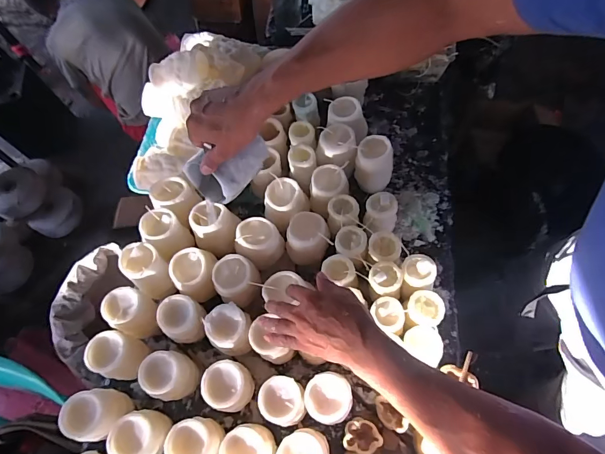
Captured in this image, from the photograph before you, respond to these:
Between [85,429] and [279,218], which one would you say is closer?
[85,429]

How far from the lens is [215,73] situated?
0.72 meters

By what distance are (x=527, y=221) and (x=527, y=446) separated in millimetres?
938

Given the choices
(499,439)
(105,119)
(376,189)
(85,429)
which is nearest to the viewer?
(499,439)

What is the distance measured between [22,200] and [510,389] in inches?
72.54

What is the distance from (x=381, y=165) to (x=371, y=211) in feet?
0.33

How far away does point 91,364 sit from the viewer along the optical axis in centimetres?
51.1

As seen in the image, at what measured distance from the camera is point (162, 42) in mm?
1347

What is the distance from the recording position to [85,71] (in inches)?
51.90

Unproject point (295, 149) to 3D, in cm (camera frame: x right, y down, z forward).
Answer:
(-1.3, -14.3, 67.6)

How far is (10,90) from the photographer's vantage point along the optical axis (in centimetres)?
144.5

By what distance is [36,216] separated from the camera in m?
1.43

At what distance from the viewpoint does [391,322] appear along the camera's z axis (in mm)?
526

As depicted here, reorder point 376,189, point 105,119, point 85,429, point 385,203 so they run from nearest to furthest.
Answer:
point 85,429, point 385,203, point 376,189, point 105,119

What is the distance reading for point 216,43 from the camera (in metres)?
0.79

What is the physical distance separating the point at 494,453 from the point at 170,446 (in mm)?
376

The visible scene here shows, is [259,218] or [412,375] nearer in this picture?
[412,375]

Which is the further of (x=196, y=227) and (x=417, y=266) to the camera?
(x=196, y=227)

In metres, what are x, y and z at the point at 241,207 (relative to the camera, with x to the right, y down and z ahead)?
(-0.124, -0.039, 0.741)

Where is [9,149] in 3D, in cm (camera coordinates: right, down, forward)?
(-134.4, -35.4, 168.2)

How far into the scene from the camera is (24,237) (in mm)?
1444

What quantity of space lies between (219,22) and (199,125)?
1468 mm

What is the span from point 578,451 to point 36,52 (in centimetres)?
268.1
